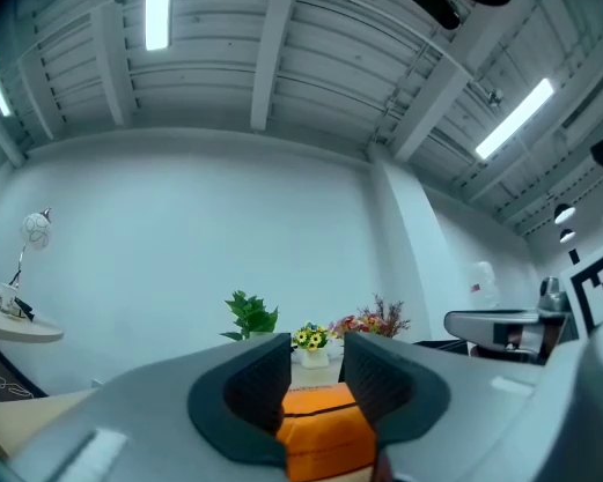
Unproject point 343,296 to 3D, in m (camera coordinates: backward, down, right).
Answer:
(-1.181, 0.398, 0.295)

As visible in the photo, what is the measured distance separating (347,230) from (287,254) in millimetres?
566

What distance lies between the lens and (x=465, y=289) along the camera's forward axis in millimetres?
1162

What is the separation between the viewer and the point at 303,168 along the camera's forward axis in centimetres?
162.8

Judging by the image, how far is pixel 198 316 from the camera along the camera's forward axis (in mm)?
940

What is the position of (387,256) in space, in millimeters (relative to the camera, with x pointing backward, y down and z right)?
(-1418, 128, 751)

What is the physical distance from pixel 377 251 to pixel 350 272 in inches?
14.11

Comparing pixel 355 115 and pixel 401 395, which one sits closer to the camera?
pixel 401 395

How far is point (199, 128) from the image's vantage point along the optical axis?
55.24 inches

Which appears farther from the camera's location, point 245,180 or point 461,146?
point 461,146

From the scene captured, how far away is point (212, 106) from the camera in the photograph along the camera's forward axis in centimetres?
148.1

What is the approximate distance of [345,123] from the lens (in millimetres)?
1740

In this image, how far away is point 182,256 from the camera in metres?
1.06

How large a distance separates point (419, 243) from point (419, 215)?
0.34 m

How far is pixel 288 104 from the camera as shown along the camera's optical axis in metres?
1.58

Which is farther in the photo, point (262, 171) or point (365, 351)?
point (262, 171)

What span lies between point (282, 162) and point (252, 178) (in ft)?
1.17

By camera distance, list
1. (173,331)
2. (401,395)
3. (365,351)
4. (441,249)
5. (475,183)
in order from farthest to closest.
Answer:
(475,183)
(441,249)
(173,331)
(365,351)
(401,395)

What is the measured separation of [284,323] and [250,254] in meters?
0.50

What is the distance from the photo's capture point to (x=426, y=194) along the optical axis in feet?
6.63

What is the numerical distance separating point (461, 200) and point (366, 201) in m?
2.11

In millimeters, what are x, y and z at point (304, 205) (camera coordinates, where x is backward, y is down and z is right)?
(-1446, -301, 27)

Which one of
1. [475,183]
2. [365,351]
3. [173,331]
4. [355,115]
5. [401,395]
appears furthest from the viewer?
[475,183]
